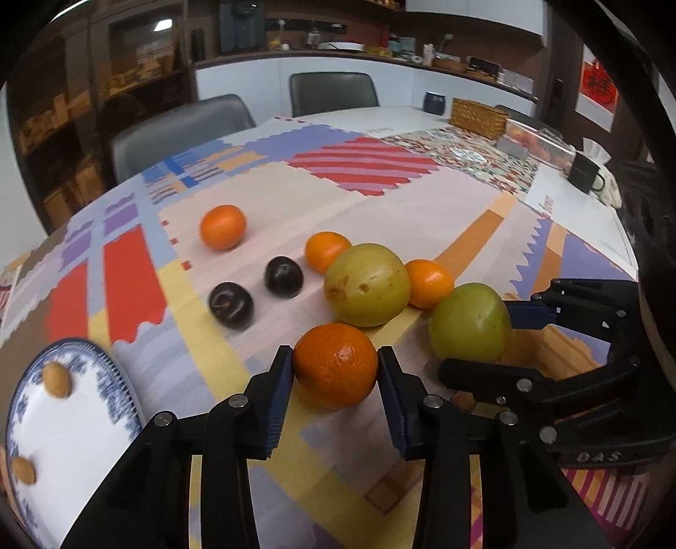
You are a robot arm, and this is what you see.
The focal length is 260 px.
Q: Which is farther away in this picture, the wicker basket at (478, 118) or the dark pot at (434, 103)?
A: the dark pot
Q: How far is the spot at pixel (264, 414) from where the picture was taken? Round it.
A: 7 cm
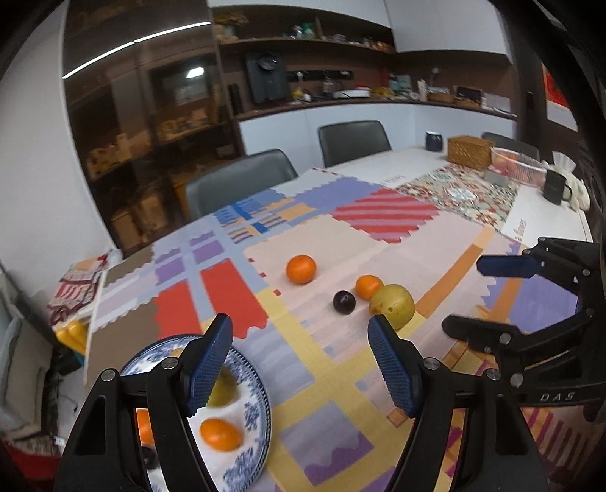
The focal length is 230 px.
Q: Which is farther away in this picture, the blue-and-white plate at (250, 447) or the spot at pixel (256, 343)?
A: the spot at pixel (256, 343)
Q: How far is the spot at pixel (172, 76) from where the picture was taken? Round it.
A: 81 cm
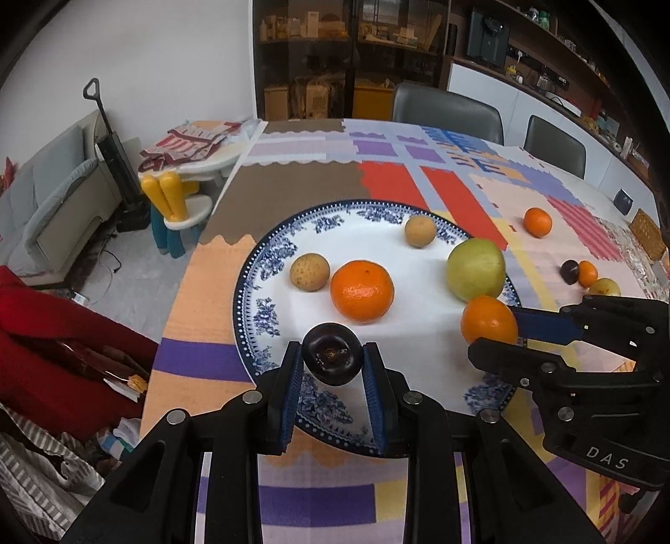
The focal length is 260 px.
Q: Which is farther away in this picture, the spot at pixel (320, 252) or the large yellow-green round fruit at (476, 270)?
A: the spot at pixel (320, 252)
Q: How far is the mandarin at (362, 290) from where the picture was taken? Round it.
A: 15 cm
